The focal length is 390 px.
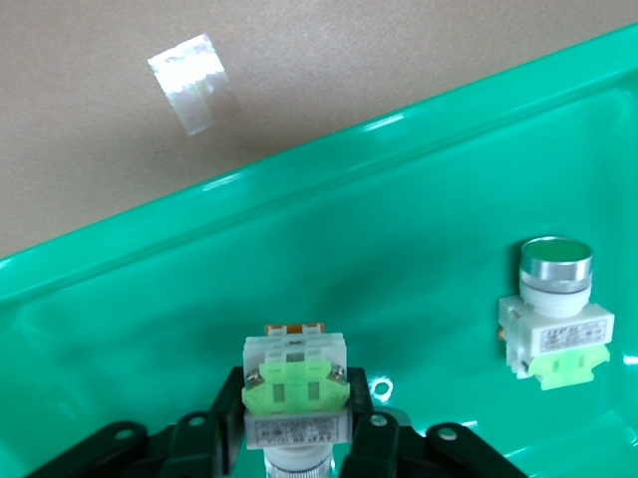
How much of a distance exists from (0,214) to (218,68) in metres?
0.11

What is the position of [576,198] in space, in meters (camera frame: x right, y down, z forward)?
(0.119, -0.021, 0.179)

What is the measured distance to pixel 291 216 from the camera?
6.67 inches

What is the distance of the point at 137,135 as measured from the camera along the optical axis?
0.15m

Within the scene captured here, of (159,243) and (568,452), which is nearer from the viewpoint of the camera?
(159,243)

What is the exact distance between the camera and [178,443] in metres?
0.10

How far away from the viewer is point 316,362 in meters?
0.13

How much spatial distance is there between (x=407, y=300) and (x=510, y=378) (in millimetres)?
84

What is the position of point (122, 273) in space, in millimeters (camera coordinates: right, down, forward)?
(-89, 13, 172)

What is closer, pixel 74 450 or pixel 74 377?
pixel 74 450

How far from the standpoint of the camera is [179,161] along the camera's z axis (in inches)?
6.01

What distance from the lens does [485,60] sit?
0.15 m

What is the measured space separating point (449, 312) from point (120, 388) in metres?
0.17

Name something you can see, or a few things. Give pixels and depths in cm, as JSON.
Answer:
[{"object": "green button", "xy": [294, 388], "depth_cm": 13.0}]

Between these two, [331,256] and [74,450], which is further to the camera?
[331,256]

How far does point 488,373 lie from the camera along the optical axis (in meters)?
0.21

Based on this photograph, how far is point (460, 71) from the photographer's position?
151mm

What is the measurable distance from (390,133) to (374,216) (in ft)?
0.14
